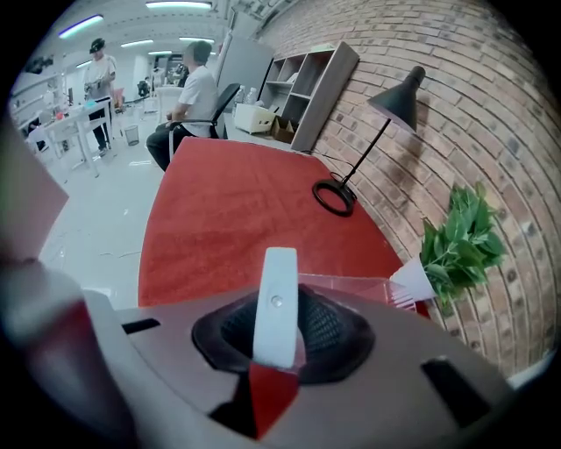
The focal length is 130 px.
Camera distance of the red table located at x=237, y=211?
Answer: 25.2 cm.
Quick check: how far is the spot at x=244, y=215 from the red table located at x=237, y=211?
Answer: 1.6 cm.
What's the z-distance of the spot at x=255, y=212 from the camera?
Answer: 26.6 cm.
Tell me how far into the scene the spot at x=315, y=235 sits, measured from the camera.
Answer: 28.6 cm.
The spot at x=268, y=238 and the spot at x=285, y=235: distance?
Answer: 3.6 cm.
